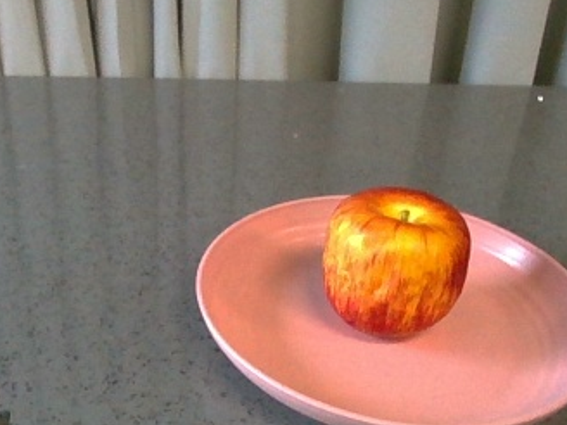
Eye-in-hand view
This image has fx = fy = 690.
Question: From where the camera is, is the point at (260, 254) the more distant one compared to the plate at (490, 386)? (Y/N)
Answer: Y.

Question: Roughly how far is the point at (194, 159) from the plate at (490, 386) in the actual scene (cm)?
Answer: 29.7

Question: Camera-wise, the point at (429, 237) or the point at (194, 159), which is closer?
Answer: point at (429, 237)

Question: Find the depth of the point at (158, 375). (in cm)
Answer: 31.8

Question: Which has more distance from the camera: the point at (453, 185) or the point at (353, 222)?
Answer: point at (453, 185)

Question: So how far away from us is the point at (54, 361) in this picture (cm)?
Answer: 32.1

